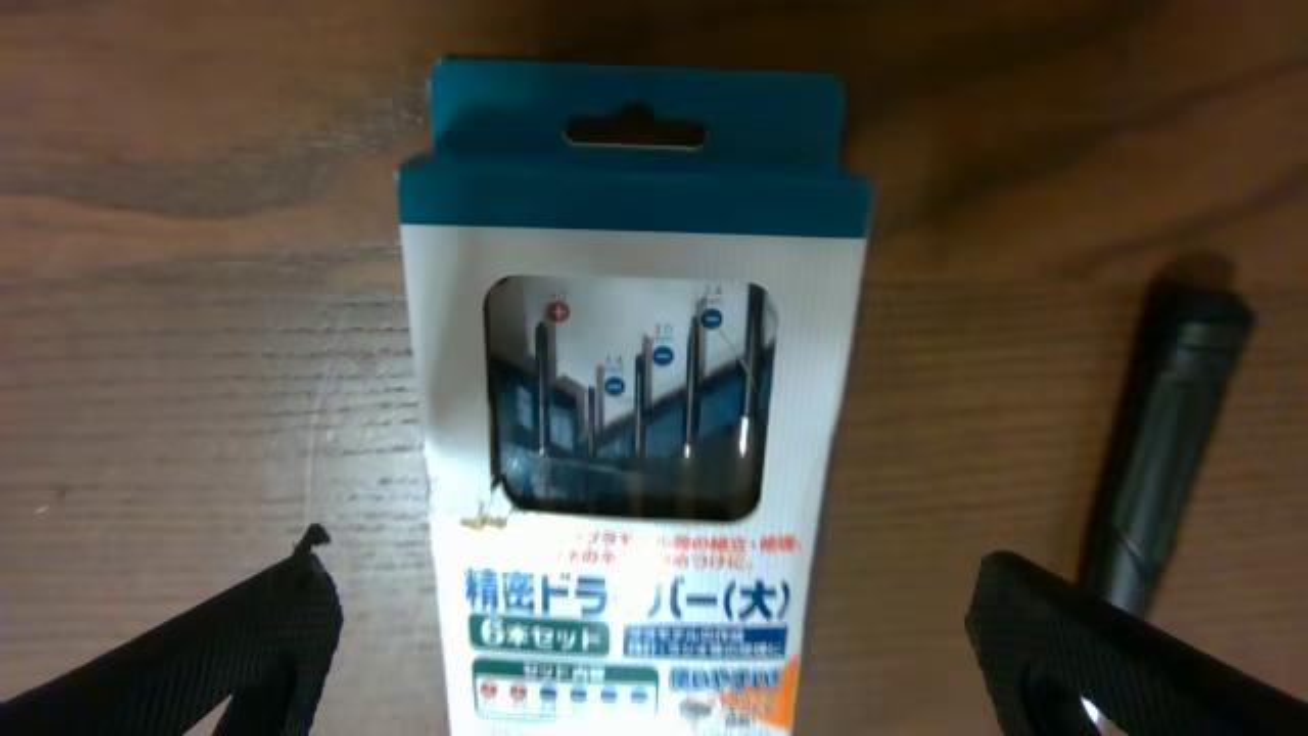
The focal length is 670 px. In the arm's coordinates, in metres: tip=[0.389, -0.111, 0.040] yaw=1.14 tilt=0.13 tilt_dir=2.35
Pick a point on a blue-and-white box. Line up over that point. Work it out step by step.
Blue-and-white box: pixel (636, 409)
Going straight down, the gripper lands at: (640, 500)
Offset right in the image ≈ -0.001 m
Offset up in the image ≈ 0.016 m
Image right, in the arm's axes = (cos(yaw), sin(yaw)) = (cos(1.14), sin(1.14)) = (0.418, 0.909)
Image up, in the arm's axes = (-sin(yaw), cos(yaw)) = (-0.909, 0.418)
Move = offset right × image right + offset up × image up = -0.001 × (0.418, 0.909) + 0.016 × (-0.909, 0.418) = (-0.015, 0.006) m
New position = tip + move = (0.389, -0.111) + (-0.015, 0.006) = (0.374, -0.105) m
Length of the move = √((-0.015)² + 0.006²) = 0.016 m
Lined up to begin with (within 0.02 m)? 0.016 < 0.02, so yes
